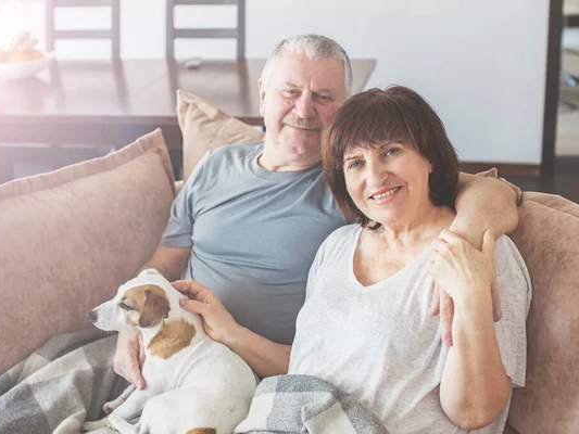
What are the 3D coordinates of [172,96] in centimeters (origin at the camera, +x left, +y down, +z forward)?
(42, -44, 305)

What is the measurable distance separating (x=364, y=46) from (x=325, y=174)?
9.91ft

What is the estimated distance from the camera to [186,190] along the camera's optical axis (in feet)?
6.72

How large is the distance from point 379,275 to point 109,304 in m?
0.54

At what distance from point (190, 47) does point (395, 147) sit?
3.47 metres

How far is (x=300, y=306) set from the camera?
6.11ft

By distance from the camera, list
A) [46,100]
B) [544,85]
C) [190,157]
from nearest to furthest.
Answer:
[190,157] → [46,100] → [544,85]

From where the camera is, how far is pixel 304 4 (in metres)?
4.58

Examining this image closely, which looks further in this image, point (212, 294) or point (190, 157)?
point (190, 157)

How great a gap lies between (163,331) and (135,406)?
157 mm

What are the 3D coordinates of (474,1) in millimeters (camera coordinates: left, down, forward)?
(-960, -1121, 4383)

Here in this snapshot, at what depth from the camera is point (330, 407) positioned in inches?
56.3

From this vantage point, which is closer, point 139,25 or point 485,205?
point 485,205

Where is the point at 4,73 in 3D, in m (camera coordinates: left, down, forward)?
(1.13, -0.57, 3.35)

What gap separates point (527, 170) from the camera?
181 inches

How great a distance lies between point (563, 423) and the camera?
139cm

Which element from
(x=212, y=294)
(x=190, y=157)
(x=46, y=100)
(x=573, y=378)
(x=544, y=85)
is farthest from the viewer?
(x=544, y=85)

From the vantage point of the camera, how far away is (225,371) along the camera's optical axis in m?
1.65

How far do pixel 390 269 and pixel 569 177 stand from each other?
3237 millimetres

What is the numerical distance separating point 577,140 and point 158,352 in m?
4.04

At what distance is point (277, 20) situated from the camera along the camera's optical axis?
4.63 m

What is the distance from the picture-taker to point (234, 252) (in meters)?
1.92

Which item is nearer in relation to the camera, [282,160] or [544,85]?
[282,160]
